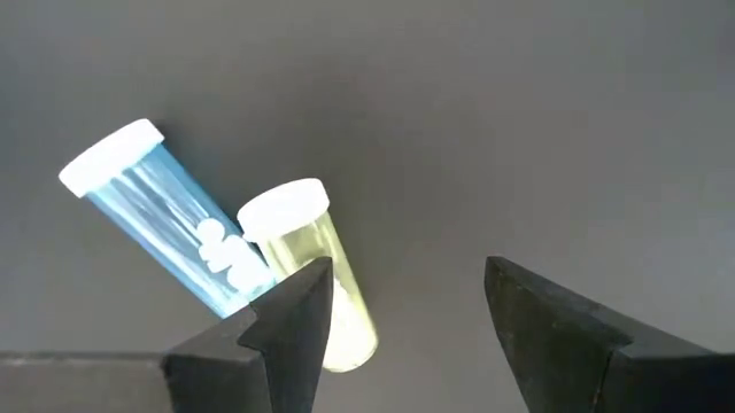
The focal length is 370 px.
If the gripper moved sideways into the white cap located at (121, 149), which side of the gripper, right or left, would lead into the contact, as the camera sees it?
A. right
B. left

B.

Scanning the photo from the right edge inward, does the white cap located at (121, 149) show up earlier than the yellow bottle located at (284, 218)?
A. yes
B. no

B.

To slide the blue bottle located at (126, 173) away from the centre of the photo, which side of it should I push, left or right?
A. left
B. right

B.

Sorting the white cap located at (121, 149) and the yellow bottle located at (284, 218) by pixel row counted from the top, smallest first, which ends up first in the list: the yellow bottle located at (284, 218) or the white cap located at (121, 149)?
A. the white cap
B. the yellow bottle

A.

